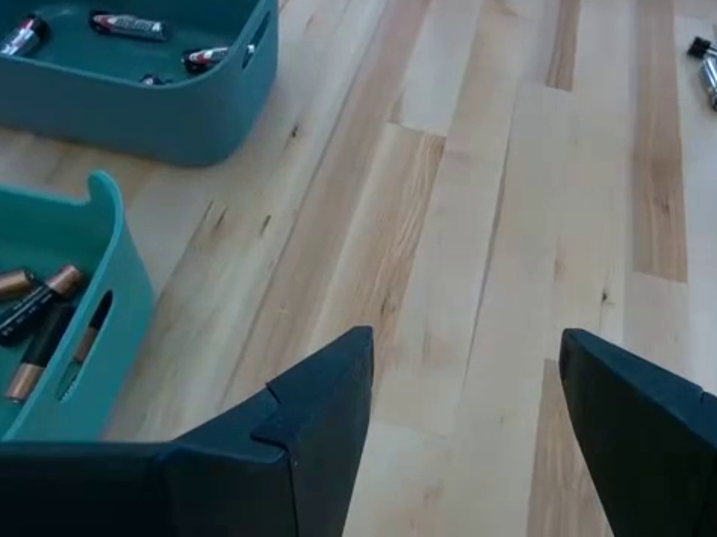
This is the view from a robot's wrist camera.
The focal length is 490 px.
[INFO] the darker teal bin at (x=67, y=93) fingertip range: 27 centimeters.
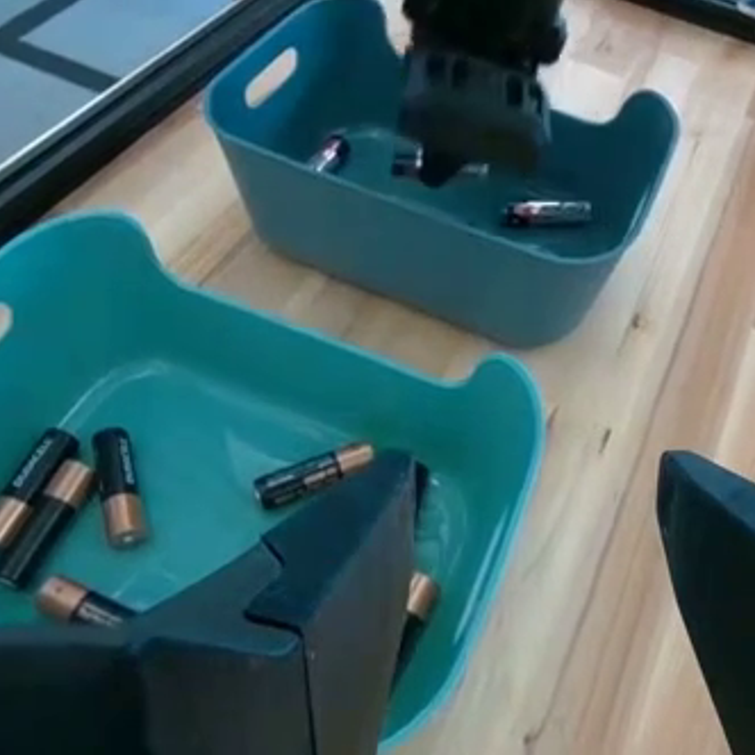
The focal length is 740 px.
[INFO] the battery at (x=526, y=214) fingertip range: 31 centimeters.
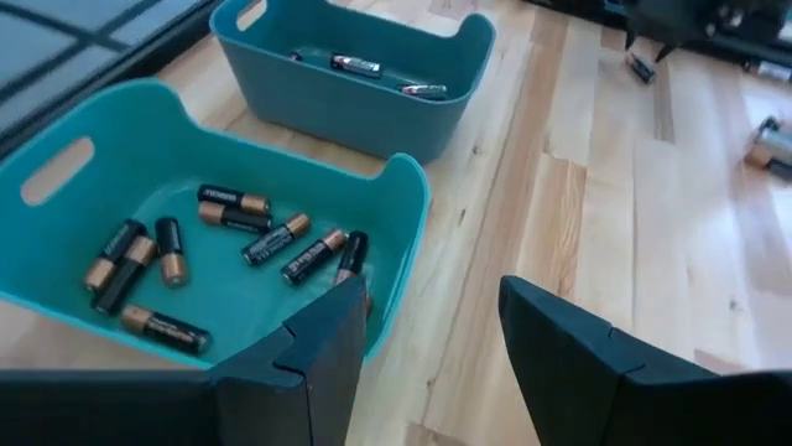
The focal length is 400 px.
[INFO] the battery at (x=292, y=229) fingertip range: 18 centimeters.
